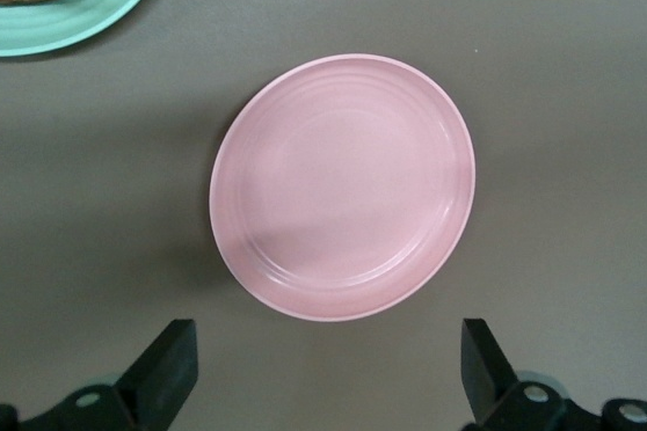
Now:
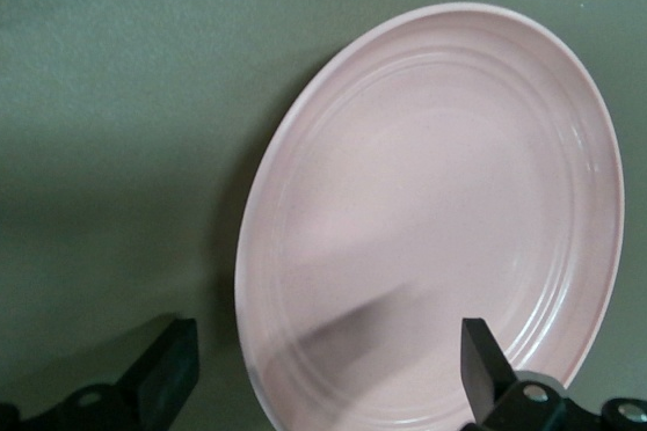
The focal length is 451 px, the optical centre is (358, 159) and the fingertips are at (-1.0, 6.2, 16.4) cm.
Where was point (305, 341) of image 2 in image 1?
[256, 234]
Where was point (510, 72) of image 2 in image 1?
[404, 94]
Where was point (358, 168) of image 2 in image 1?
[295, 137]
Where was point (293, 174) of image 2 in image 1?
[253, 135]
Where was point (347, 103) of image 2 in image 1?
[288, 100]
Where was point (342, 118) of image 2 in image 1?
[286, 108]
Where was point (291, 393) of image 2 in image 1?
[249, 264]
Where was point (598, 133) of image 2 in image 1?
[461, 140]
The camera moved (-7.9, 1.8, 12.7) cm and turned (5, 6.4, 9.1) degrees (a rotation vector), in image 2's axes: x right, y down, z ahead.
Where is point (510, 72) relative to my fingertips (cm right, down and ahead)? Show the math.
Same point in image 1: (404, 94)
Lens distortion: small
Corrected for the turn = (404, 94) rotated by (-5, -6.4, -9.1) degrees = (346, 131)
Shift in x = 346 - 510 = -164 px
Pixels from centre = 346 - 358 = -12 px
Depth = (focal length × move right - pixels from centre × move ahead) / shift = (451 × (-7.9) - (-12) × 12.7) / (-164) = (-3562.9 - (-152.4)) / (-164) = -3410.5 / (-164) = 20.8 cm
Right of the camera = (x - centre x) × depth / focal length = (510 - 358) × 20.8 / 451 = 7.0 cm
Down from the camera = (y - centre y) × depth / focal length = (72 - 159) × 20.8 / 451 = -4.0 cm
From the fingertips = (right, down, depth) - fingertips = (7.0, -4.0, 20.8) - (-1.0, 6.2, 16.4) = (8.0, -10.2, 4.4) cm
Would the fingertips close on that exact spot? no
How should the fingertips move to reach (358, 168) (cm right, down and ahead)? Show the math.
Same point in image 1: (295, 137)
Lens distortion: small
Corrected for the turn = (295, 137) rotated by (-5, -6.4, -9.1) degrees = (243, 191)
Shift in x = 243 - 358 = -115 px
Pixels from centre = 243 - 358 = -115 px
Depth = (focal length × move right - pixels from centre × move ahead) / shift = (451 × (-7.9) - (-115) × 12.7) / (-115) = (-3562.9 - (-1460.5)) / (-115) = -2102.4 / (-115) = 18.3 cm
Right of the camera = (x - centre x) × depth / focal length = (358 - 358) × 18.3 / 451 = 0.0 cm
Down from the camera = (y - centre y) × depth / focal length = (168 - 159) × 18.3 / 451 = 0.4 cm
From the fingertips = (right, down, depth) - fingertips = (0.0, 0.4, 18.3) - (-1.0, 6.2, 16.4) = (1.0, -5.8, 1.9) cm
Would the fingertips close on that exact spot? no
